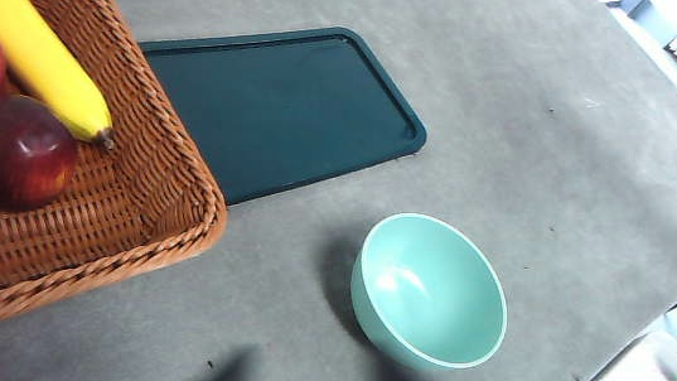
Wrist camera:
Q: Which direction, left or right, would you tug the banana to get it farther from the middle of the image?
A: left
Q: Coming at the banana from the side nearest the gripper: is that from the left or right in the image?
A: right
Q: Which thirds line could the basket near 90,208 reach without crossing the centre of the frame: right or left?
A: left
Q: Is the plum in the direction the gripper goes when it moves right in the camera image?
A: no
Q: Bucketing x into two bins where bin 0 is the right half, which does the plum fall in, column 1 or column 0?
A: column 1
